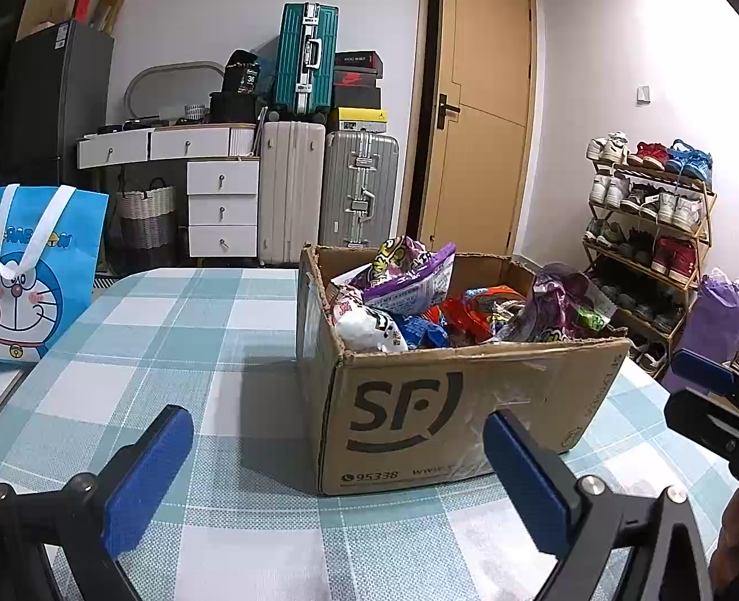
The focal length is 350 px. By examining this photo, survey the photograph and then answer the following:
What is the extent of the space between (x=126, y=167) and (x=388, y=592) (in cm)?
287.0

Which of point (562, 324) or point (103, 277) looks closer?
point (562, 324)

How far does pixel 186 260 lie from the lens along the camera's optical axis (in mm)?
2216

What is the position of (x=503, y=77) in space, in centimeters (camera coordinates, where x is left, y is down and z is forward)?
(-126.4, -201.9, 254.5)

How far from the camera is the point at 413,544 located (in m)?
0.203

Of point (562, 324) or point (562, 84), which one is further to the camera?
point (562, 84)

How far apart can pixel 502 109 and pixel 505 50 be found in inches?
25.11

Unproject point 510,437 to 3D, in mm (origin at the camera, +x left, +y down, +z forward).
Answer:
(-43, 41, 94)

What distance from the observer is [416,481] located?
0.245 meters

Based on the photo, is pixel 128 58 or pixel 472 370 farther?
pixel 128 58

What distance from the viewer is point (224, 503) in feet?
0.690

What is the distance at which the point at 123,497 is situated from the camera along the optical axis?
0.055 meters

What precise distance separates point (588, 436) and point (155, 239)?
8.031 feet

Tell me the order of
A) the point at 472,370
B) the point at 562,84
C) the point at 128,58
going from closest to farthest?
the point at 472,370
the point at 128,58
the point at 562,84

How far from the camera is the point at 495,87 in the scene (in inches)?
101.10

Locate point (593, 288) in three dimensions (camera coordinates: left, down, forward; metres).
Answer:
(-0.200, -0.012, 0.264)

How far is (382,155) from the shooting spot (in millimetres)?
2105

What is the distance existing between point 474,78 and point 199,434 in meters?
3.222

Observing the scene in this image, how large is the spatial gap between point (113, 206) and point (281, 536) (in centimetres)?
258.7

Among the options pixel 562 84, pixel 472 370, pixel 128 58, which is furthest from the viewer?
pixel 562 84

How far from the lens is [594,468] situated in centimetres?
27.1

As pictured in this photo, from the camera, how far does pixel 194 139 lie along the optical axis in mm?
1798

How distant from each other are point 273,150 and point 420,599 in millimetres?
2195
